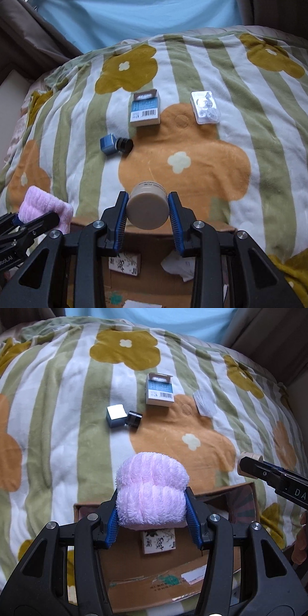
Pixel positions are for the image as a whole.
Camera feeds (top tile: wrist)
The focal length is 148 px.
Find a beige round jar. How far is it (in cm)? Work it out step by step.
Pixel: (147, 206)
Endpoints: (126, 205), (168, 205)
Size in the image = 168 − 126 = 42 px
True size ≈ 3.1 cm
Distance from the camera = focal length × true size / size in the image = 148 × 3.1 / 42 = 10.9 cm
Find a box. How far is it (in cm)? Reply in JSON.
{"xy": [159, 279], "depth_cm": 21.3}
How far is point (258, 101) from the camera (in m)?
0.261
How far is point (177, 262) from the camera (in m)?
0.191
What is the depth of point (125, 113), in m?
0.379
